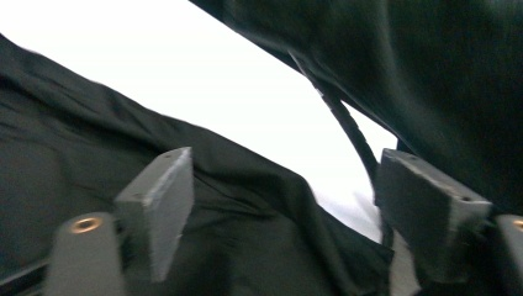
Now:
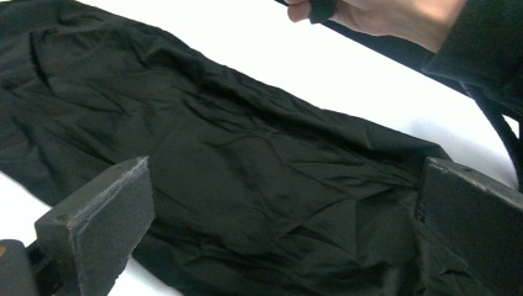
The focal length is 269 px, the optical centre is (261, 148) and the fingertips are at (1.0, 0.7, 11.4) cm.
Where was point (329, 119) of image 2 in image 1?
[159, 129]
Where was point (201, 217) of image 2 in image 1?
out of view
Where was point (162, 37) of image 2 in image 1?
out of view
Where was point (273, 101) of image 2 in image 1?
[78, 100]
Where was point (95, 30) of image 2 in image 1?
out of view
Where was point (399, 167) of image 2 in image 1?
[249, 189]
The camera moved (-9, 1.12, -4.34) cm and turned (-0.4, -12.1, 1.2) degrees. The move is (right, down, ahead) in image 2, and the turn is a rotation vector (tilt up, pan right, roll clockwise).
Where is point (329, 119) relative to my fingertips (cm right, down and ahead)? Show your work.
Match in image 1: (159, 129)
Lens distortion: small
With the camera's turn undone = (159, 129) rotated by (0.4, 12.1, -1.2) degrees = (220, 130)
Parallax in x = 220 - 329 = -109 px
Pixels from centre = 220 - 261 = -41 px
Depth = (focal length * move right - pixels from centre * move ahead) / parallax = (269 * (-9) - (-41) * (-4.34)) / (-109) = (-2421 - 177.94) / (-109) = -2598.94 / (-109) = 23.8 cm
Right of the camera = (x - centre x) * depth / focal length = (329 - 261) * 23.8 / 269 = 6.0 cm
Down from the camera = (y - centre y) * depth / focal length = (119 - 148) * 23.8 / 269 = -2.6 cm
From the fingertips = (right, down, depth) - fingertips = (6.0, -2.6, 23.8) - (1.0, 0.7, 11.4) = (5.0, -3.3, 12.4) cm
Would closing now pinch that exact spot? no
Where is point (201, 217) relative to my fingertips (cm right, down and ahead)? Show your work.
Match in image 1: out of view, so can't triangulate
Depth: about 16.9 cm
Right of the camera = (x - centre x) * depth / focal length = (201 - 261) * 16.9 / 269 = -3.8 cm
Down from the camera = (y - centre y) * depth / focal length = (217 - 148) * 16.9 / 269 = 4.3 cm
From the fingertips = (right, down, depth) - fingertips = (-3.8, 4.3, 16.9) - (1.0, 0.7, 11.4) = (-4.8, 3.6, 5.5) cm
Would closing now pinch that exact spot? no
